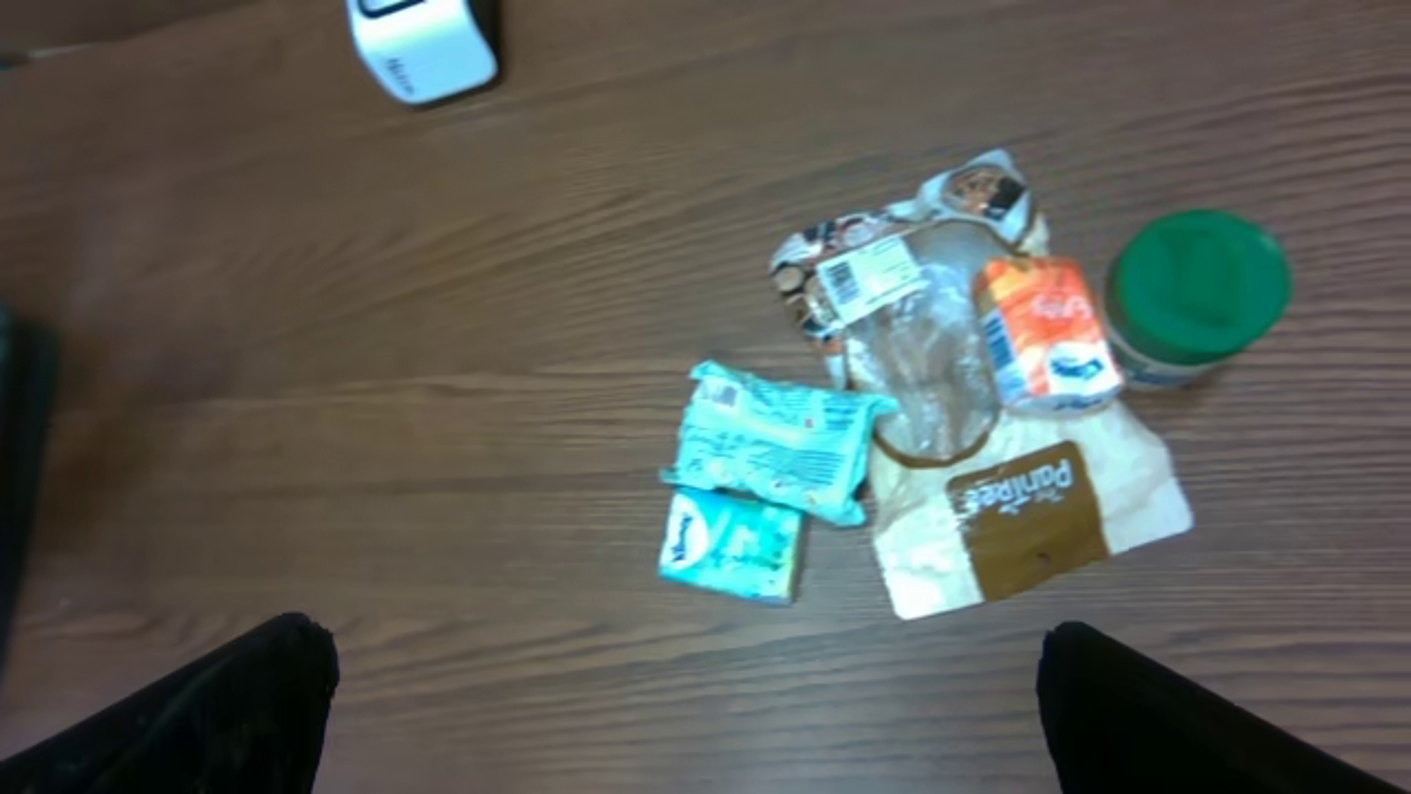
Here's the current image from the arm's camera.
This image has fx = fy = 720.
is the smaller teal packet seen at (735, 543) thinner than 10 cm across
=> yes
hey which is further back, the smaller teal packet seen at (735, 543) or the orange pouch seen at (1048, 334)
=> the smaller teal packet
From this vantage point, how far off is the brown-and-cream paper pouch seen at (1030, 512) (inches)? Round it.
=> around 14 in
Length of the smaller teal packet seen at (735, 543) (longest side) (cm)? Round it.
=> around 8 cm
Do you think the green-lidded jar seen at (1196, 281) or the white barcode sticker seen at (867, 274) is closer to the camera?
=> the green-lidded jar
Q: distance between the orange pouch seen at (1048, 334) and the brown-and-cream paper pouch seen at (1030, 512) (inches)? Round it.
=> around 4 in
